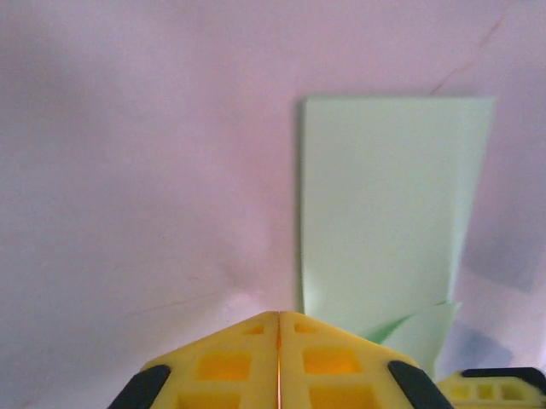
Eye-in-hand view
range to the spot at pixel (515, 223) (cm) ... 20.5
the spot at pixel (349, 283) z-depth (cm) ... 13.0
farther item, the spot at pixel (150, 322) vs the spot at pixel (336, 289) ... spot at pixel (336, 289)
